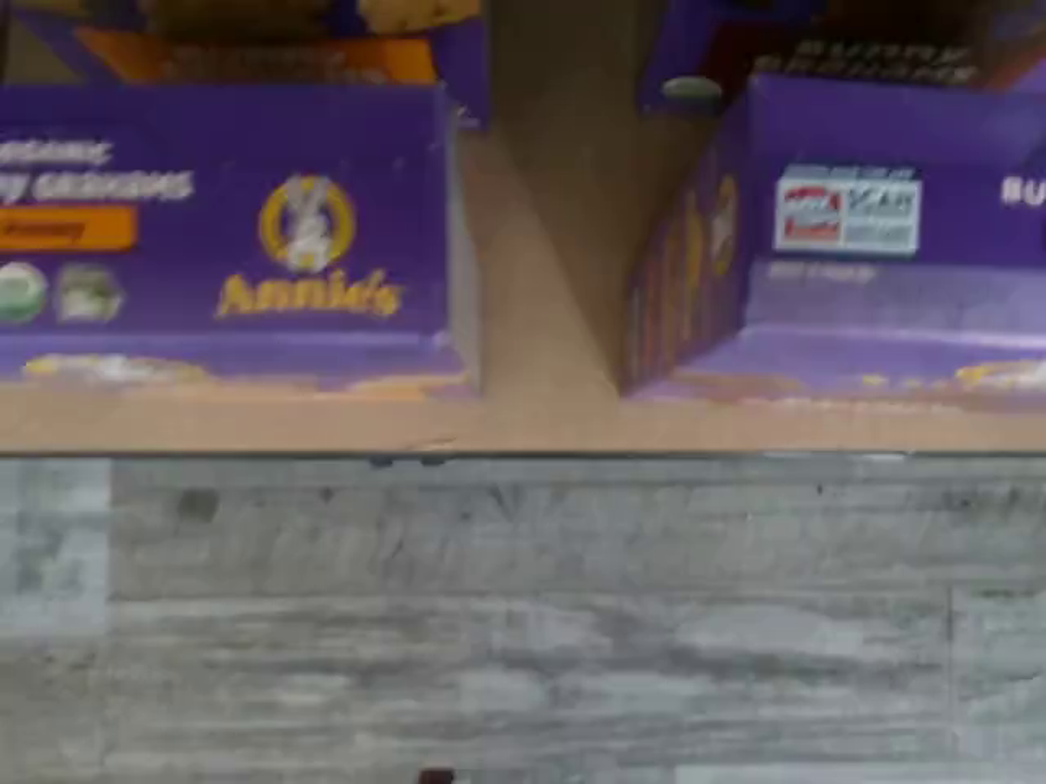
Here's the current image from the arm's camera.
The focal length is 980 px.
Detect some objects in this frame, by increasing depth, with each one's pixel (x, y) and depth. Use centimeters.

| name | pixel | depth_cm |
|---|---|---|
| purple cracker box | [306, 237] | 17.2 |
| purple cracker box | [853, 240] | 17.4 |
| purple cracker box | [102, 41] | 30.1 |
| purple cracker box | [705, 53] | 31.7 |

